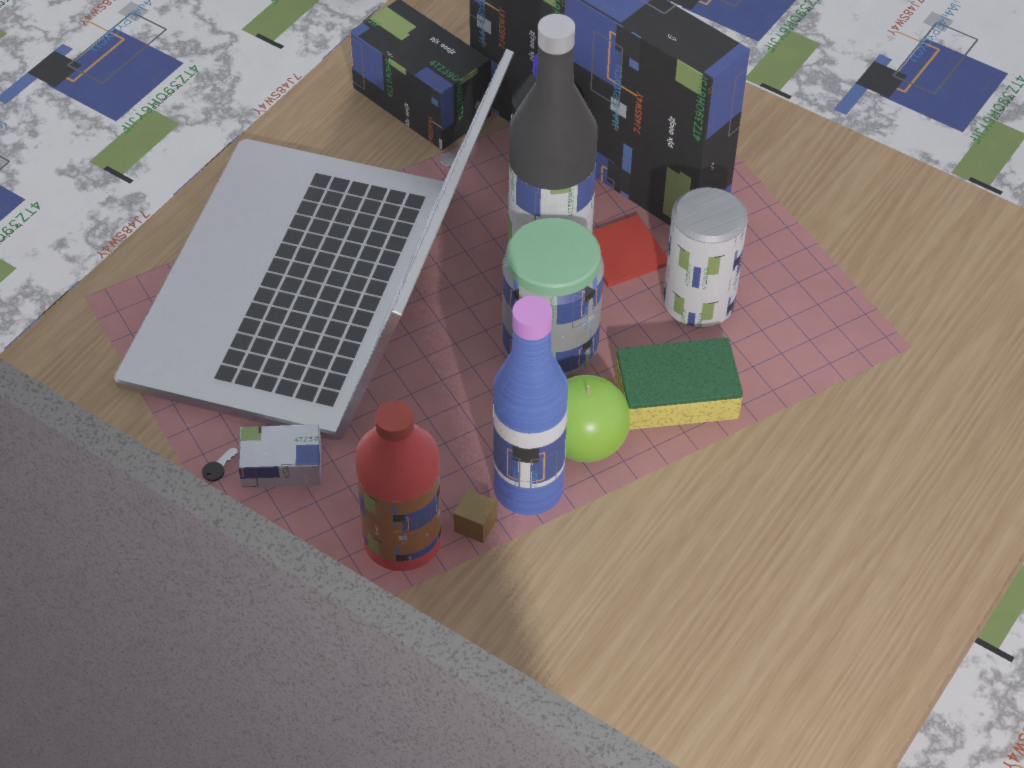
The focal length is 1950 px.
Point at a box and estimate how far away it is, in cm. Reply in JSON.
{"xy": [419, 72], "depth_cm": 187.5}
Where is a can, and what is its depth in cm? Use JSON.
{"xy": [704, 256], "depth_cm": 169.8}
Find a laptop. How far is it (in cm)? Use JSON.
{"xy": [292, 284], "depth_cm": 179.0}
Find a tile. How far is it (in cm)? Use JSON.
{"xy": [628, 251], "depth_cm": 182.7}
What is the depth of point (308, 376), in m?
1.724
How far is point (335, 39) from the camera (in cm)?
313.0
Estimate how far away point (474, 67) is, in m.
1.880
